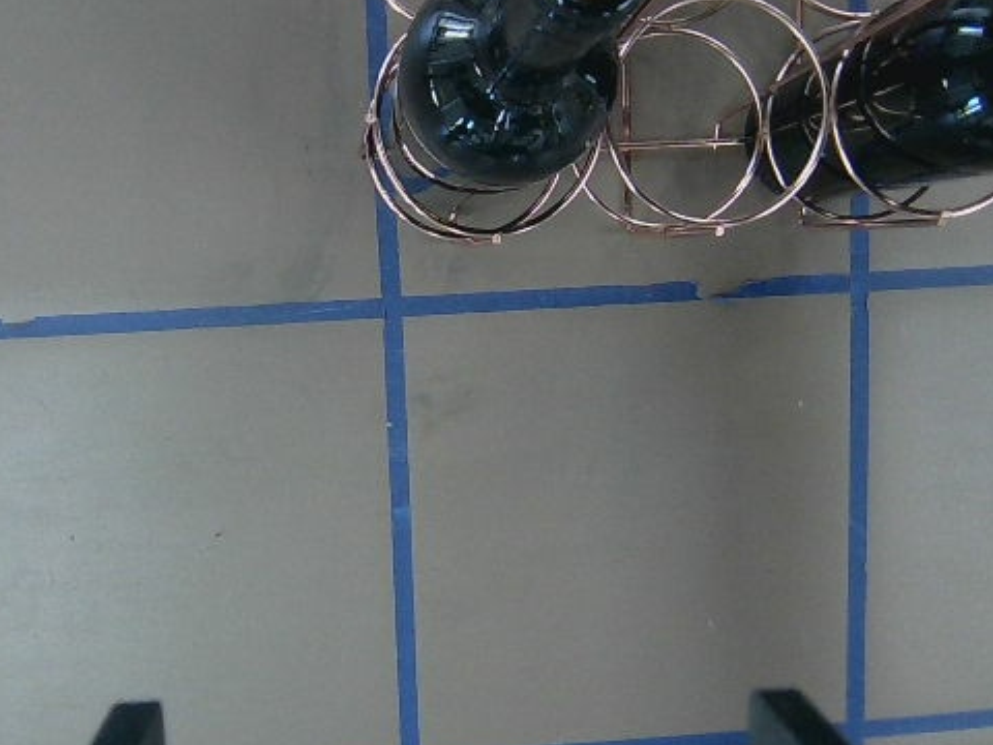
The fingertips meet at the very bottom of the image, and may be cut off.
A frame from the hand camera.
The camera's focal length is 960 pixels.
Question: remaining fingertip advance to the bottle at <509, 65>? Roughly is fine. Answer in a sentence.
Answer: Counting only the direction the gripper points, the bottle at <509, 65> is ahead of the jaw tips by 13 centimeters.

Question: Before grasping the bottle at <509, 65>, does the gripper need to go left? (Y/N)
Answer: N

